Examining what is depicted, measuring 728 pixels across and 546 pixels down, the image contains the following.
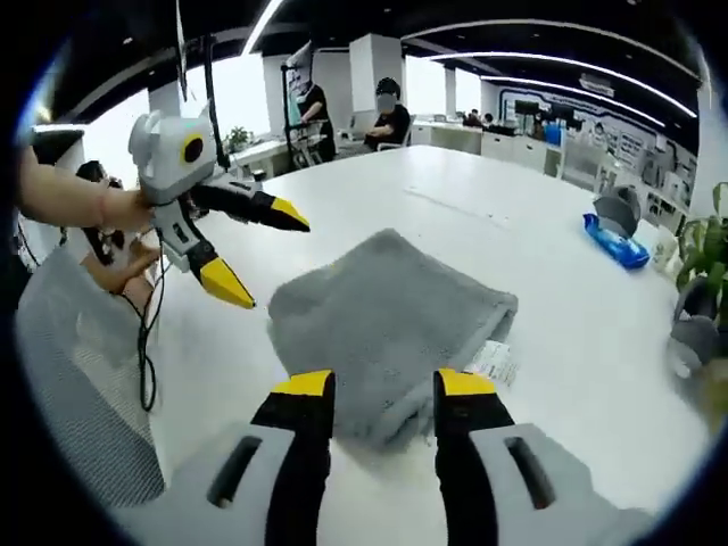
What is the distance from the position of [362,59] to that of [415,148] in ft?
12.753

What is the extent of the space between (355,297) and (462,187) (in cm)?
45.5

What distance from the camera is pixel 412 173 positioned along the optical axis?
656mm

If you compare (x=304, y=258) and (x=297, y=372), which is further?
(x=304, y=258)

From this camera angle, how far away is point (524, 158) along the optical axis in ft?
6.550

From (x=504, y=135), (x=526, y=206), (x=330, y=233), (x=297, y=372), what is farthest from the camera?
(x=504, y=135)

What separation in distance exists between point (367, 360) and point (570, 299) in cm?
25.0

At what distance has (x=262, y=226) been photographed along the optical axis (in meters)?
0.430

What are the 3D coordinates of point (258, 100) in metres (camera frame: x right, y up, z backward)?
(-2.172, 3.038, -3.259)

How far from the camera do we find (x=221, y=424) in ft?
0.445

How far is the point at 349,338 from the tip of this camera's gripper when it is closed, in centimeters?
7.4

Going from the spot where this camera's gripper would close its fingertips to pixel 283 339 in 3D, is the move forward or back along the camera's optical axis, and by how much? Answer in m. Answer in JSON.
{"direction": "forward", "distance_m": 0.082}

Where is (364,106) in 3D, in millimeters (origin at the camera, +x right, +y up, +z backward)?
(-220, 2936, -3734)

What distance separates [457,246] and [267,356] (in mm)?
278

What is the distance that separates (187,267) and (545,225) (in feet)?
1.738

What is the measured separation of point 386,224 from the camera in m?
0.393

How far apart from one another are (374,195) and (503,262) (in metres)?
0.319

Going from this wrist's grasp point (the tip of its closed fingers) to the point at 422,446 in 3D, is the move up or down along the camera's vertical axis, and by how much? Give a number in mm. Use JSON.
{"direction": "down", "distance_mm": 71}

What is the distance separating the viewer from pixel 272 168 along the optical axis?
8.252 feet

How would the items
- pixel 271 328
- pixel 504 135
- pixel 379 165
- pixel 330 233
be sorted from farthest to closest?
pixel 504 135, pixel 379 165, pixel 330 233, pixel 271 328

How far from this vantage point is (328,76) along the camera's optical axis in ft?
11.836

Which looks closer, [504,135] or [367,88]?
[504,135]

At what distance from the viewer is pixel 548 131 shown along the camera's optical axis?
7.313ft

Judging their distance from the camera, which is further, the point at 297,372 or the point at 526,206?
the point at 526,206

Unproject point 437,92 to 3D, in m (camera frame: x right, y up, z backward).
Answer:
(1.513, 4.290, -4.700)

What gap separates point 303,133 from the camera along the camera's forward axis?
194.3 centimetres

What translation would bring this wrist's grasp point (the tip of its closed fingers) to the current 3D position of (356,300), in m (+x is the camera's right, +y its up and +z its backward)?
(-0.030, 0.022, -0.094)
